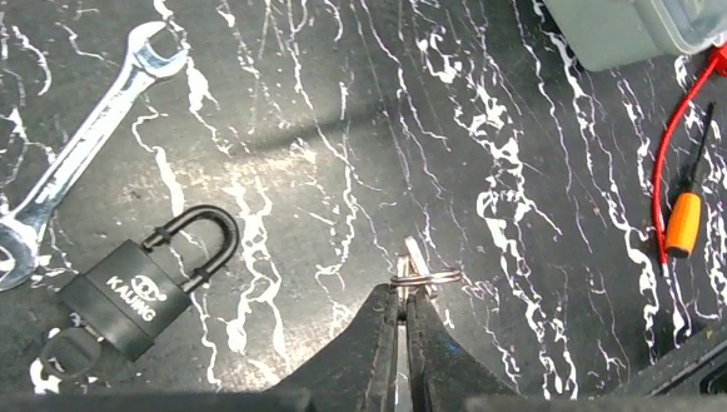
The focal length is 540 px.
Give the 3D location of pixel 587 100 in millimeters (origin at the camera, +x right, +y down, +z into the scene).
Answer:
(208, -97, 490)

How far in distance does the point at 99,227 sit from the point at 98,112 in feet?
0.225

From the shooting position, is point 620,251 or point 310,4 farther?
point 620,251

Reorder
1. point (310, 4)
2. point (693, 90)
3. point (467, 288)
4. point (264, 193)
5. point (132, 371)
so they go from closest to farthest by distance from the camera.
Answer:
point (132, 371) < point (264, 193) < point (310, 4) < point (467, 288) < point (693, 90)

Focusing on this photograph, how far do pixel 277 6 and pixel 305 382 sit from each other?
1.152 ft

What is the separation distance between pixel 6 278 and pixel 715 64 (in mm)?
651

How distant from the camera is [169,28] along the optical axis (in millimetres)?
360

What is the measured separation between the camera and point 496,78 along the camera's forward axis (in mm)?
453

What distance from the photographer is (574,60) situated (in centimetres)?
48.8

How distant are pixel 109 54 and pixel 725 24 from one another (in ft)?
1.360

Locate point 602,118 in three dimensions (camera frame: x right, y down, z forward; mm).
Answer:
(225, -82, 495)

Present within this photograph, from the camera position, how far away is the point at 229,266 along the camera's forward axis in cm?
36.0

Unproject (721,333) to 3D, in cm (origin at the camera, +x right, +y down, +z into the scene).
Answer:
(38.3, 13.6, 53.8)

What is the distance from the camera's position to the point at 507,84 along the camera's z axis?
1.498ft

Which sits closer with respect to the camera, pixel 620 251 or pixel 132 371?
pixel 132 371

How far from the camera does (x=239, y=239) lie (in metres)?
0.365

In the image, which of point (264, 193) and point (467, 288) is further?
point (467, 288)

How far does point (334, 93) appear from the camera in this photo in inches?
15.67

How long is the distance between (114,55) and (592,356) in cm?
44.1

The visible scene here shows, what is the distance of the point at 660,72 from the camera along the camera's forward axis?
0.531 metres

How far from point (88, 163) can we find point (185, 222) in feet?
0.211

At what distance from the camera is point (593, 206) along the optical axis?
48.2 centimetres

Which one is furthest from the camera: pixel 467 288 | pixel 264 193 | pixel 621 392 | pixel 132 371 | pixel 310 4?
pixel 621 392
